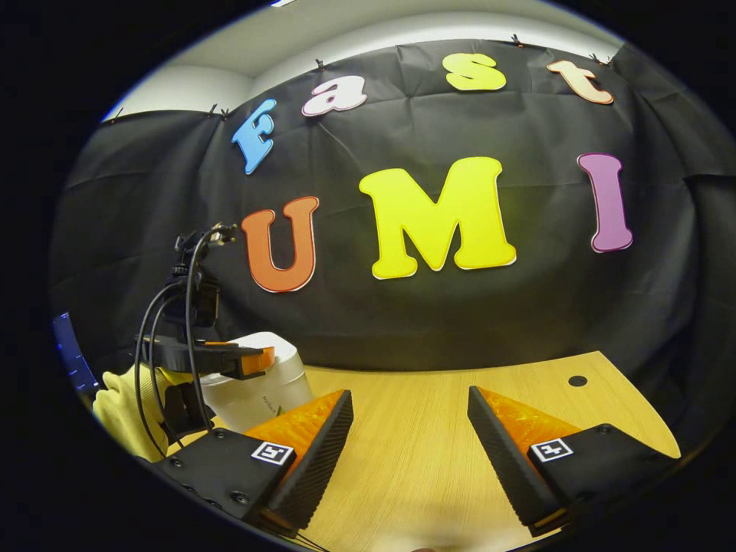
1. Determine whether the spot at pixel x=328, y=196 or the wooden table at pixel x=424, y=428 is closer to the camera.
The wooden table at pixel x=424, y=428 is closest.
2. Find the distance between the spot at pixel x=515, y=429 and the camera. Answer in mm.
76mm, roughly.
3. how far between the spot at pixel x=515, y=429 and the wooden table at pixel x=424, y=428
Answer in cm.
I get 48.4cm.
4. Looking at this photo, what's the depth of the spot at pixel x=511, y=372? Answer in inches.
About 22.5in.
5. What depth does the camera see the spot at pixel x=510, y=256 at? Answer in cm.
Roughly 53.1cm.
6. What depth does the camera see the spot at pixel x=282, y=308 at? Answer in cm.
Depth: 79.7cm.
